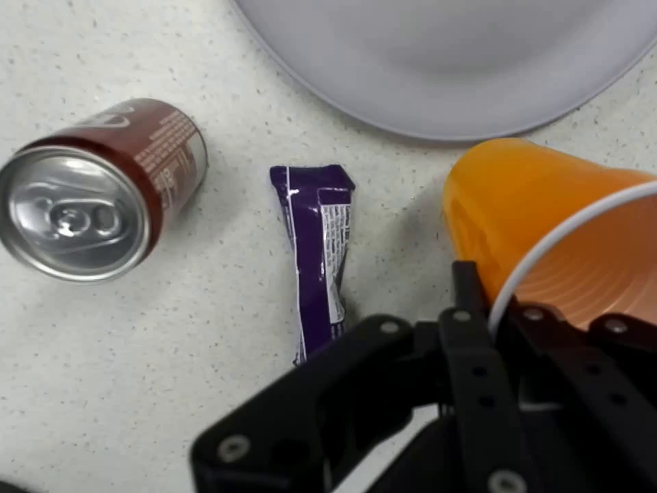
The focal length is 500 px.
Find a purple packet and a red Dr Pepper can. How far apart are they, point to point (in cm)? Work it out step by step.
Purple packet: at (315, 189), depth ≈ 27.8 cm
Red Dr Pepper can: at (93, 189), depth ≈ 17.8 cm
Offset in the image plane ≈ 6.6 cm
Depth offset = 27.8 - 17.8 = 10.0 cm
Distance = √(offset in the image plane² + depth offset²) = √(6.6² + 10.0²) = 12.0 cm
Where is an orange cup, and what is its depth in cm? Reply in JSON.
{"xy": [549, 235], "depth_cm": 12.5}
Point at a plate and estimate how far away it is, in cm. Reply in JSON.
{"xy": [443, 69], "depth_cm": 27.2}
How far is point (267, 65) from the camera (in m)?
0.265
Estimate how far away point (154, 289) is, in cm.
30.9
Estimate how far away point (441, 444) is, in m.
0.086
